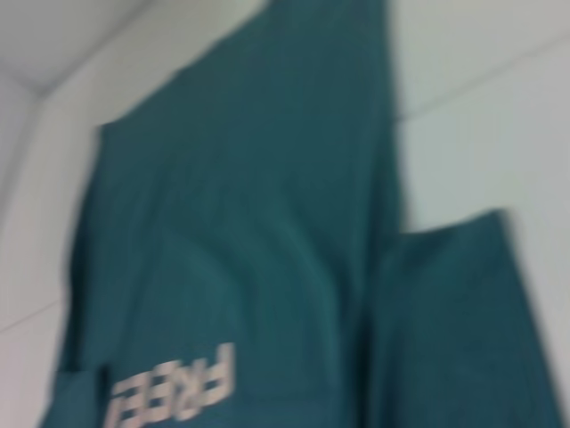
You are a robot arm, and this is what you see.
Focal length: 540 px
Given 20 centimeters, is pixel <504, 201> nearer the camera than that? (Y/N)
N

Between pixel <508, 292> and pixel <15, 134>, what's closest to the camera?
pixel <508, 292>

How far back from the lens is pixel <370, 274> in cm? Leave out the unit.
40

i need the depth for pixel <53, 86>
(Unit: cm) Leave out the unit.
122

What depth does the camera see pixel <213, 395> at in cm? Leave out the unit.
45

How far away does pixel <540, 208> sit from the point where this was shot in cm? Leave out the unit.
33

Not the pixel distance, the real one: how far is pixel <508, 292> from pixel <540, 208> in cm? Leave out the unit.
6

